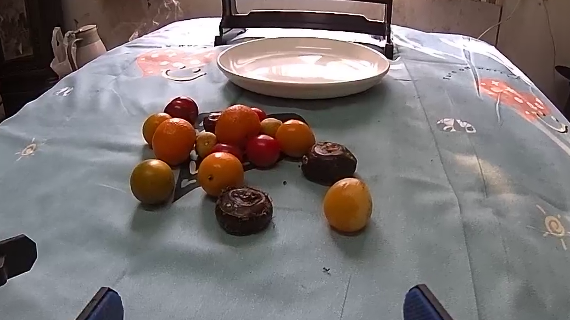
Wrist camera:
how wide would u say the orange fruit located at (x=221, y=170) is
(1) 8.1 centimetres
(2) 3.8 centimetres
2
distance from the orange fruit located at (x=221, y=170) to the white plate located at (x=297, y=68)?
(1) 15.2 centimetres
(2) 30.9 centimetres
2
